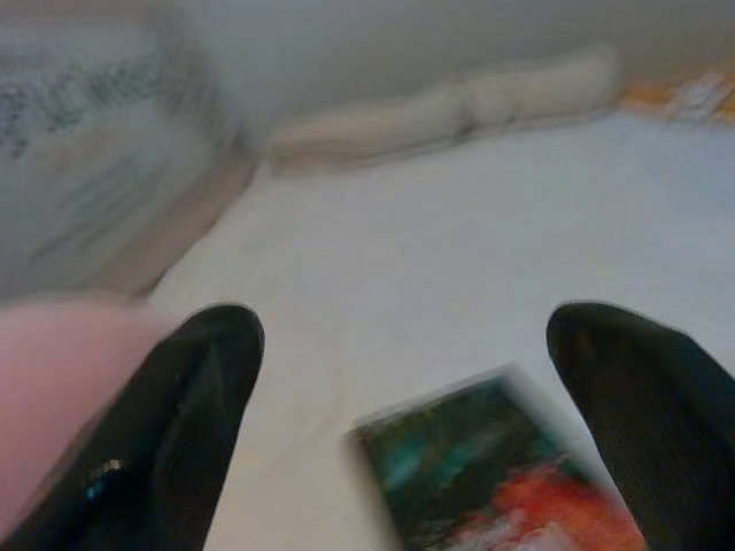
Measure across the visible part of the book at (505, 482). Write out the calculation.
Real size ≈ 13.7 cm
Edges: (391, 524), (578, 457)
Apparent size = √((578 − 391)² + (524 − 457)²) = 199 px
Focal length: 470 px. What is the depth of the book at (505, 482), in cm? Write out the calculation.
Distance from the camera = focal length × real size / apparent size = 470 × 13.7 / 199 = 32.4 cm
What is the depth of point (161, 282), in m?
0.776
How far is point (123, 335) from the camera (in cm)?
38.7
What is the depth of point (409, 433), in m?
0.375
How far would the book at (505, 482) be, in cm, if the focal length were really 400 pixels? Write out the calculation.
Distance from the camera = focal length × real size / apparent size = 400 × 13.7 / 199 = 27.5 cm
